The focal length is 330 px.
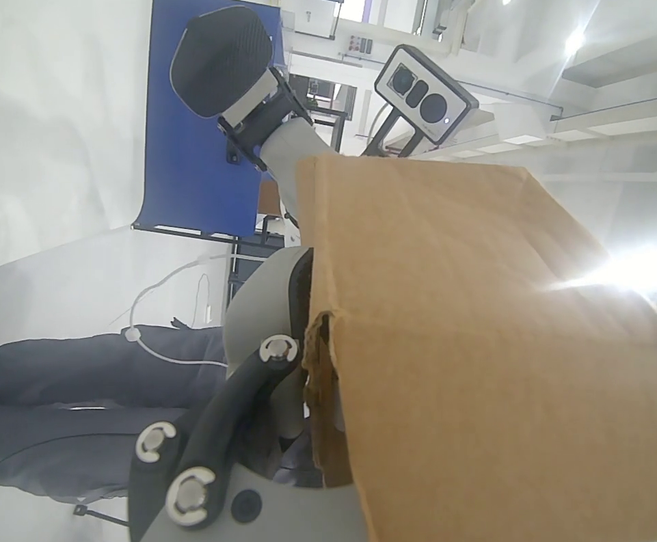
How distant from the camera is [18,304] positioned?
42.61 inches

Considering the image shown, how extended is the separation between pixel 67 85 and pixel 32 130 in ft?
0.237

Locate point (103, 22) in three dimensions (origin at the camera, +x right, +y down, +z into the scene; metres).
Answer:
(-0.261, -0.289, 0.358)

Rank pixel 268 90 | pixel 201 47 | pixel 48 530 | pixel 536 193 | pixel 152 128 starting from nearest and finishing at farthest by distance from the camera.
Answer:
1. pixel 536 193
2. pixel 201 47
3. pixel 268 90
4. pixel 152 128
5. pixel 48 530

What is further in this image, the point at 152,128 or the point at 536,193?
the point at 152,128

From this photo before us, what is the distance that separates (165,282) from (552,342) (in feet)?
9.095

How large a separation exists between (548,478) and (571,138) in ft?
21.129

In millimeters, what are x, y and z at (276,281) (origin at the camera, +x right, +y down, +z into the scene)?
(-17, 4, 108)

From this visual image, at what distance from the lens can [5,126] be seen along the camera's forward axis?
252 millimetres

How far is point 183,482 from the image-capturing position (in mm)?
59

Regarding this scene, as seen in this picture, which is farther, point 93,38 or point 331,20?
point 331,20

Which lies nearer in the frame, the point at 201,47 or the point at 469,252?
the point at 469,252

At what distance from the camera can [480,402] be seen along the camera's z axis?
0.215 ft

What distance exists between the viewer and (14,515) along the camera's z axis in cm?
107.4

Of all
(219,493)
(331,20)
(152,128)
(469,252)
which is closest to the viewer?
(219,493)

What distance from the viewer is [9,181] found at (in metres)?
0.264

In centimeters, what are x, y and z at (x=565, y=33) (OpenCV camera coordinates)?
(327.7, -327.7, 437.6)

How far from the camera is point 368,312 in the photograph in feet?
0.241

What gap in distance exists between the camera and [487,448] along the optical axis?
62 mm

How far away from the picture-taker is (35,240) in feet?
0.996

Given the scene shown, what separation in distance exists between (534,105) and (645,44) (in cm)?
169.7

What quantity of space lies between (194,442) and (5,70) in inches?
13.95
